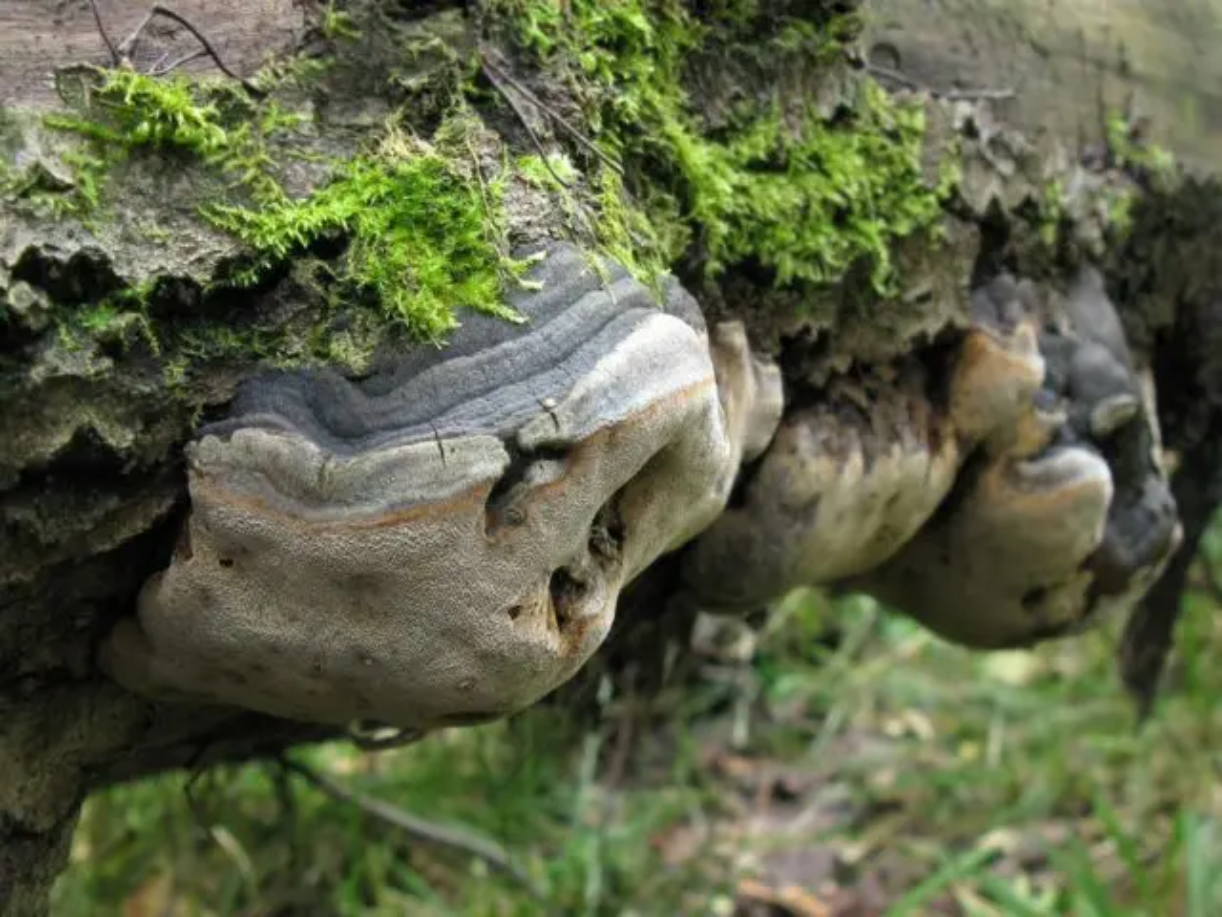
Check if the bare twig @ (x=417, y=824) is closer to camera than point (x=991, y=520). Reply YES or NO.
NO
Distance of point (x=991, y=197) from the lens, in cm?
36.4 cm
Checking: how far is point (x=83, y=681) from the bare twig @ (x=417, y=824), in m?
0.280 m
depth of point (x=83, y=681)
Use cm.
30.1 cm
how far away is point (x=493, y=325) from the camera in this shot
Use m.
0.263 m
